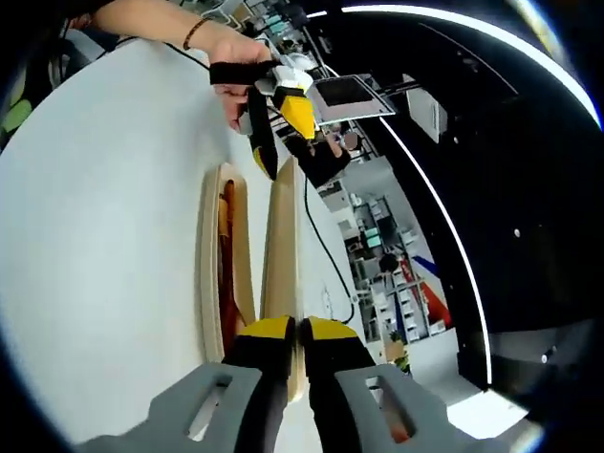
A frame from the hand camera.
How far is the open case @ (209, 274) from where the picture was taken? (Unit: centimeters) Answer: The depth is 14.7 cm.
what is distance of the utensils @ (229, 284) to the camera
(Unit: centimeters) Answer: Looks like 17.2 cm.
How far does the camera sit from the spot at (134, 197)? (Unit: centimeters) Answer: Looks like 11.3 cm.
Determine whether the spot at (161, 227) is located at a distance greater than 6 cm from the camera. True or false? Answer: true
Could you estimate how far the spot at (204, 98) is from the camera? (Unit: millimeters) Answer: It's 241 mm away.
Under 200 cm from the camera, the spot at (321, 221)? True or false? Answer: true
